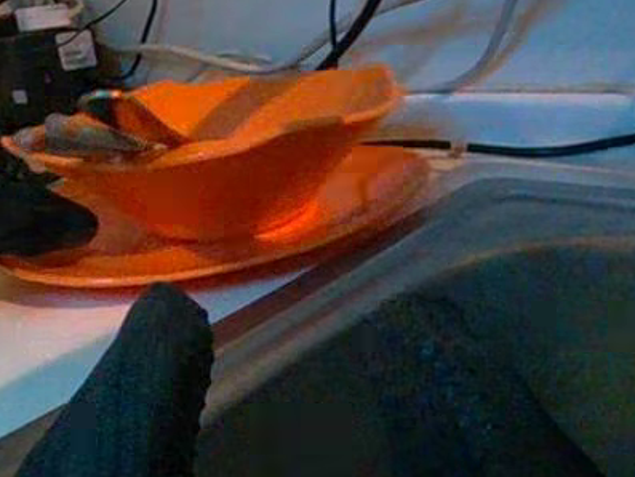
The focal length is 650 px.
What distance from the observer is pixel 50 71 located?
0.570 m

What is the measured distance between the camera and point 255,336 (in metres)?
0.224

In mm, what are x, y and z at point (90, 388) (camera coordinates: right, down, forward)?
(-26, 17, 72)

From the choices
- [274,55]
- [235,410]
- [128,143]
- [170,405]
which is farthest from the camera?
[274,55]

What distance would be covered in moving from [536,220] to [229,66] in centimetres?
30.2

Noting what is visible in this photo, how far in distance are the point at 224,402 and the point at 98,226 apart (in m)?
0.128

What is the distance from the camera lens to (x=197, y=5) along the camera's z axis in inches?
21.26

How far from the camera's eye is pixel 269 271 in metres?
0.276

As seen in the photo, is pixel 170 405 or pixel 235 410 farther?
pixel 235 410

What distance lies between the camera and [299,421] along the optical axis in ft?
0.747

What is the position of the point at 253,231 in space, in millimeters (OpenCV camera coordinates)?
(-29, -3, 291)

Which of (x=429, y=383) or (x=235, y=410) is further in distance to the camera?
(x=235, y=410)

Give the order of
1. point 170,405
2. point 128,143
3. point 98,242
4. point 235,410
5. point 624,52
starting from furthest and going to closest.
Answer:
point 624,52
point 98,242
point 128,143
point 235,410
point 170,405

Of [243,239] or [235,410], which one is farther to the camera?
[243,239]

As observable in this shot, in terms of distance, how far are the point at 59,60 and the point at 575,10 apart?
425 millimetres

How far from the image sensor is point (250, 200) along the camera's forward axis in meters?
0.274

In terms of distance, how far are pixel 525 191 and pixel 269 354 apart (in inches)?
6.82

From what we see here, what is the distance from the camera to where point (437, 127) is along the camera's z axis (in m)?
0.438

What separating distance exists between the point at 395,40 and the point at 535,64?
9.1 centimetres

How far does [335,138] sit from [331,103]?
94 millimetres

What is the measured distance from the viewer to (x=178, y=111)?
0.389 meters

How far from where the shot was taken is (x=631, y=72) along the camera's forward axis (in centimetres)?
36.9

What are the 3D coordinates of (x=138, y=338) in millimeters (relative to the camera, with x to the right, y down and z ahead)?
(-24, 13, 83)
